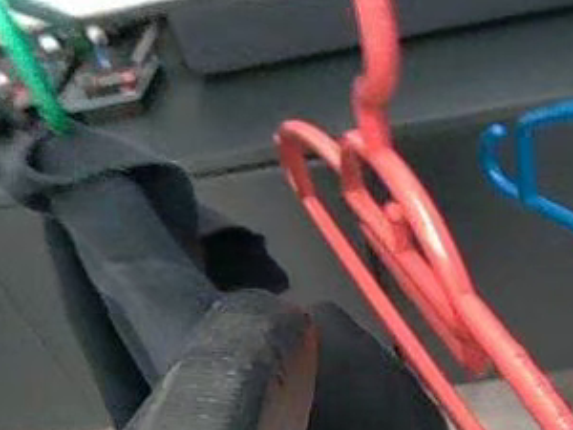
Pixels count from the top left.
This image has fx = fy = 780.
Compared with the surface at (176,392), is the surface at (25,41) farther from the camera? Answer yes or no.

yes

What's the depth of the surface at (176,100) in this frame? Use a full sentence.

In this image, the depth of the surface at (176,100) is roughly 83.2 cm.

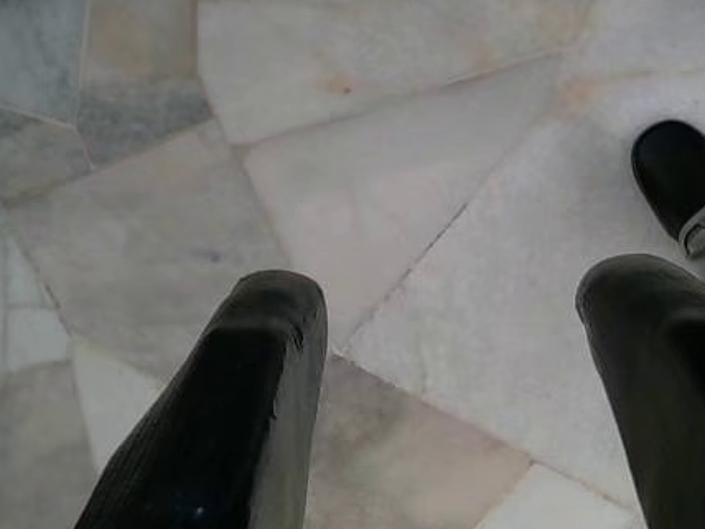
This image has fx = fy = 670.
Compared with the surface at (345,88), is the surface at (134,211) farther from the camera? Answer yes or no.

yes

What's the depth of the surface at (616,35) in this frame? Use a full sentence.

In this image, the depth of the surface at (616,35) is roughly 57.3 cm.

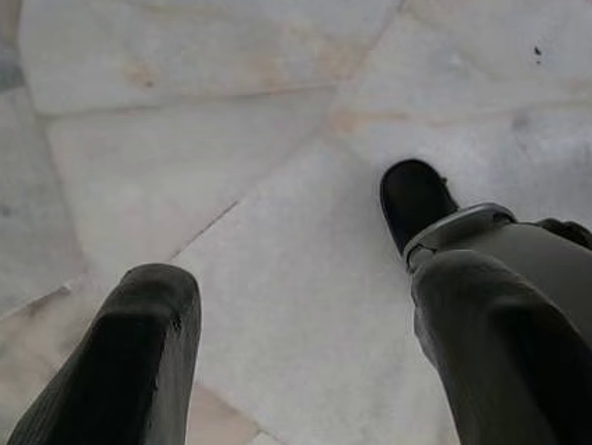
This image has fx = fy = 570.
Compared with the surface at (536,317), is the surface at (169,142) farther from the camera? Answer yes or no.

yes

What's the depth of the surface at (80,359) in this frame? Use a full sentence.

In this image, the depth of the surface at (80,359) is roughly 6.5 cm.

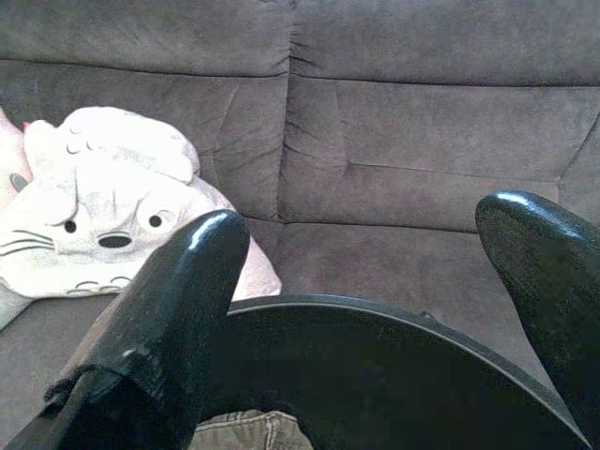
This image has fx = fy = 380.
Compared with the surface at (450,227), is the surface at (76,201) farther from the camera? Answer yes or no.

no

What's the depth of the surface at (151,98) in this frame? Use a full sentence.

In this image, the depth of the surface at (151,98) is roughly 86.8 cm.

